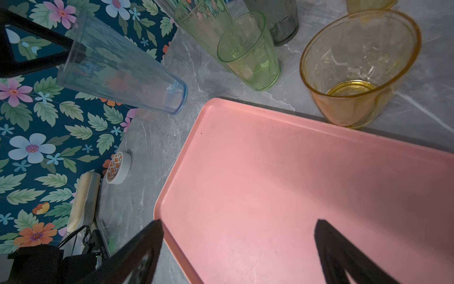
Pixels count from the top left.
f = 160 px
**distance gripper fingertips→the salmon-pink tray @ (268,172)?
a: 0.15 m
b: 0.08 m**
a

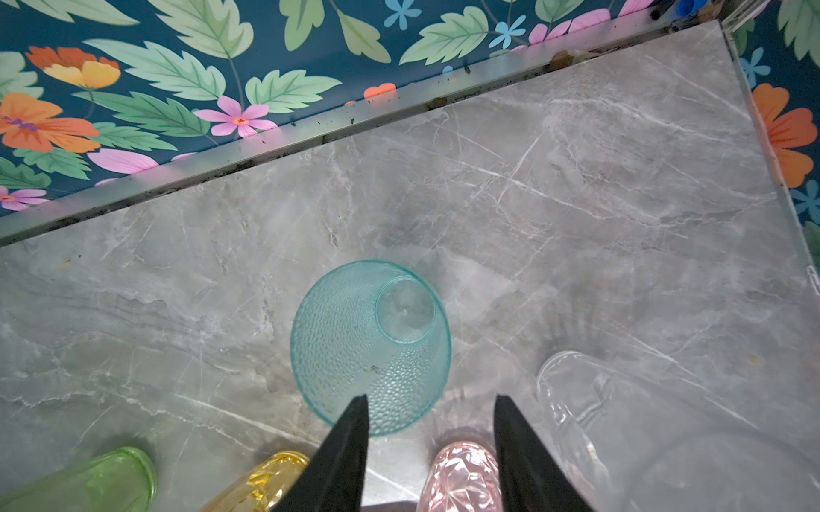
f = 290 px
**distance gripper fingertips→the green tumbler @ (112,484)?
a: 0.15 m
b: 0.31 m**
b

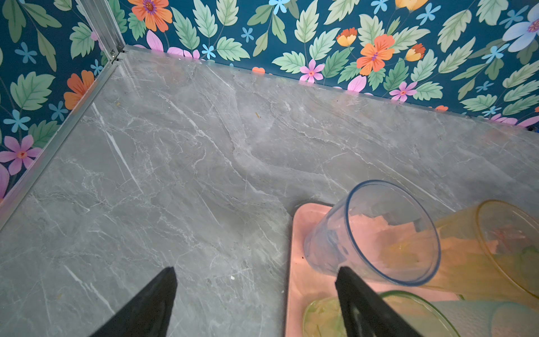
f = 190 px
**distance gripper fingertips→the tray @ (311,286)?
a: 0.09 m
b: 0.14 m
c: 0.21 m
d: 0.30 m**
c

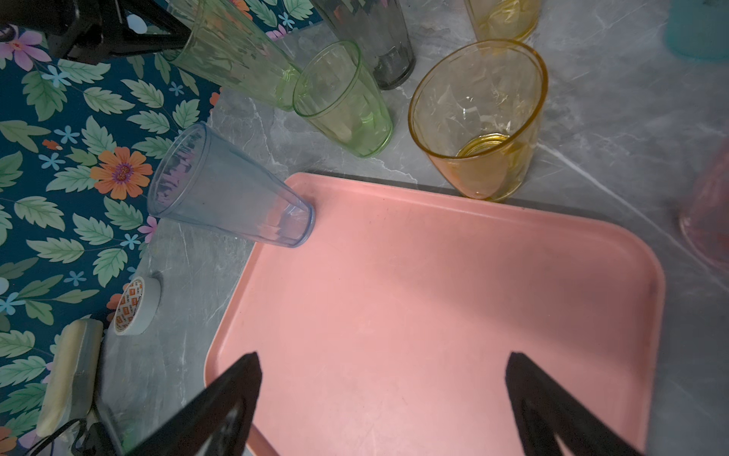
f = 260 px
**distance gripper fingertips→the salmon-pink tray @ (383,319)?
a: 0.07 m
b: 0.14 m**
b

